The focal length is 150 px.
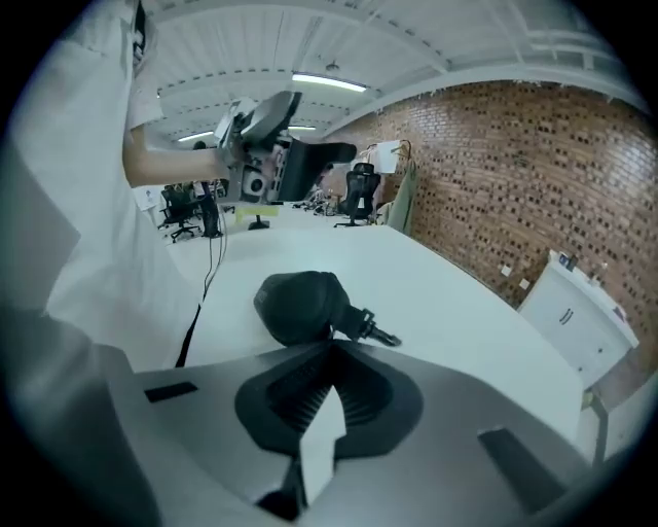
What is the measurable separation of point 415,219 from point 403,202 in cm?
51.1

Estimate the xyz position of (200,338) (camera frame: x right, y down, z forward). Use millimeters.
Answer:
(-200, 113, 182)

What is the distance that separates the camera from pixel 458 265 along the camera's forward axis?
1.700 meters

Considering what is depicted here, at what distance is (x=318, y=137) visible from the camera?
16.700 feet

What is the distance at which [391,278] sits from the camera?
0.329m

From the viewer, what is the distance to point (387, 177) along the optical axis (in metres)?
2.597

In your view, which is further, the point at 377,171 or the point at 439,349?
the point at 377,171

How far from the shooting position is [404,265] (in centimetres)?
37.4

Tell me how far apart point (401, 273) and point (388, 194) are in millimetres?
2817

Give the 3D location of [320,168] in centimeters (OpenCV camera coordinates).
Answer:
(-1.6, -12.7, 18.5)

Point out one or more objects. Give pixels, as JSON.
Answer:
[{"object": "case", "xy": [299, 305]}]

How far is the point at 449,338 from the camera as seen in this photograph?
0.198m

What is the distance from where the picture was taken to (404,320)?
9.21 inches

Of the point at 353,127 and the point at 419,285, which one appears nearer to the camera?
the point at 419,285

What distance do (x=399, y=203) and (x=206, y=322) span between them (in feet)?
7.407

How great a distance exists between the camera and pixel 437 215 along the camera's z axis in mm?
1880

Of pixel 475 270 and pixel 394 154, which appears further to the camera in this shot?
pixel 394 154

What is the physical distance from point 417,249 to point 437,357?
13.87 inches
